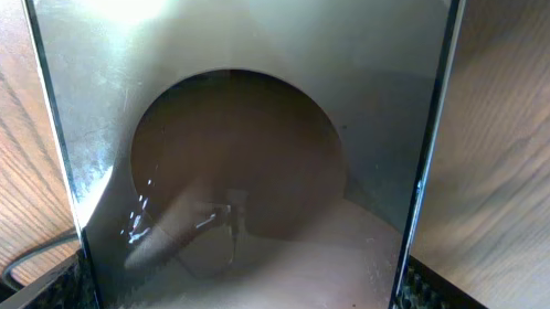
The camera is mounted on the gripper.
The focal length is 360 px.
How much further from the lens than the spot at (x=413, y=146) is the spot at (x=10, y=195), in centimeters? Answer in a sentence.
My estimate is 13.2 cm.
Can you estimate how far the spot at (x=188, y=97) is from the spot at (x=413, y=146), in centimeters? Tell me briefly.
Around 4.8 cm.
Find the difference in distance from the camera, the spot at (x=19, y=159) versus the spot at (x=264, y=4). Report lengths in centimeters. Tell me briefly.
12.0 cm.
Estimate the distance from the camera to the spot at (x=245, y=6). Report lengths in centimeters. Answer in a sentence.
Its depth is about 6.6 cm.
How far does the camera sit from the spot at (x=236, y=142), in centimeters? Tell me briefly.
7.4 cm.
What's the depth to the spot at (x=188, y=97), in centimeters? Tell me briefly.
7.1 cm or so.
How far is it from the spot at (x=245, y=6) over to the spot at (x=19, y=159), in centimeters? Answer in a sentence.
It's about 18.3 cm.
